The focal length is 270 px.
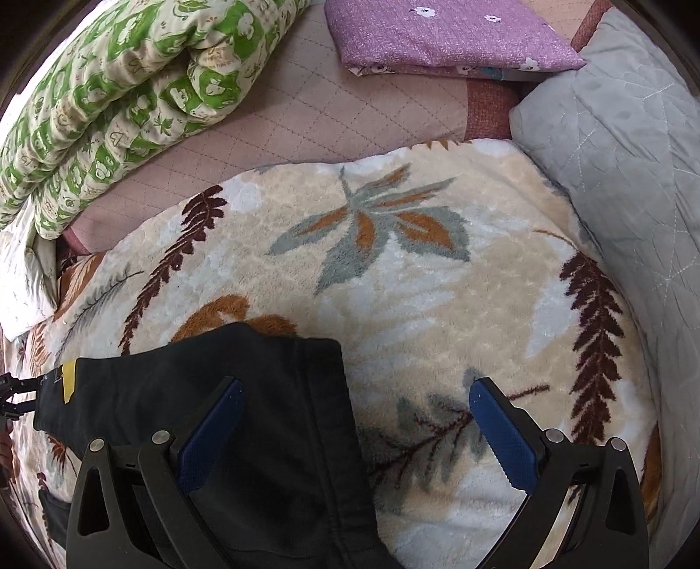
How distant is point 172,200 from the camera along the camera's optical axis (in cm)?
27.2

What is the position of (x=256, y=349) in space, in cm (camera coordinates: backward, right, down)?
(-14.3, -5.7, 2.7)

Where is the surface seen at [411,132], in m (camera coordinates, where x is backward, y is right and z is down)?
(-0.256, 0.062, -0.191)

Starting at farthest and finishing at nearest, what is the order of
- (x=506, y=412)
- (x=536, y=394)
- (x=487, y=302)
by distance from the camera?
(x=487, y=302) → (x=536, y=394) → (x=506, y=412)

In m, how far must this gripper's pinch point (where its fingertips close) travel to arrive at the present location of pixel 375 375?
0.030

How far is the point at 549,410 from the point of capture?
0.127 meters

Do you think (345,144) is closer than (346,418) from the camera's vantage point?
No

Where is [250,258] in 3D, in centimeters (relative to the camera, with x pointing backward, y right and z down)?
(-21.9, -9.3, -3.8)

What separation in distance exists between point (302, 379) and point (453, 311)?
10.3 centimetres

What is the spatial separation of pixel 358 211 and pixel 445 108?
0.166 meters

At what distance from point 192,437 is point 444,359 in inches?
5.43

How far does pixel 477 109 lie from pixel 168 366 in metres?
0.391

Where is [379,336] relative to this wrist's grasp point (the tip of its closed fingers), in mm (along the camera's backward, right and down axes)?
(-40, 13, -14)

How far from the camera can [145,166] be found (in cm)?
22.1

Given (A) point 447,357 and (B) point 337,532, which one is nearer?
(B) point 337,532

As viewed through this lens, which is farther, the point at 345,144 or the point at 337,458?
the point at 345,144

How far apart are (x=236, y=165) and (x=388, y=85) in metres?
0.190

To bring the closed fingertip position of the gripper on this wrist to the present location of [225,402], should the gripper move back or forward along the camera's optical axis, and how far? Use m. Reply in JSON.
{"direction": "back", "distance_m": 0.040}

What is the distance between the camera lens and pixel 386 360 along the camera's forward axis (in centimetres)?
16.0

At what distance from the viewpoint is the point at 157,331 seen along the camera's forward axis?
0.642 ft

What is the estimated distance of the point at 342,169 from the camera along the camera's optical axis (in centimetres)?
25.6

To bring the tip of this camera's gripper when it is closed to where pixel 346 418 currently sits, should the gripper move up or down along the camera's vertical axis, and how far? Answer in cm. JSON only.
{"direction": "down", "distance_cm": 2.1}

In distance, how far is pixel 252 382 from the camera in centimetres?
13.6

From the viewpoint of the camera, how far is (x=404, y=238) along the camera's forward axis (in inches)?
8.04

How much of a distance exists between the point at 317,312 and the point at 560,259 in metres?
0.196

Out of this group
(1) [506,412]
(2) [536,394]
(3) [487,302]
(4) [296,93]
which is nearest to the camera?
(1) [506,412]

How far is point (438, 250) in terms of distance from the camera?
194 mm
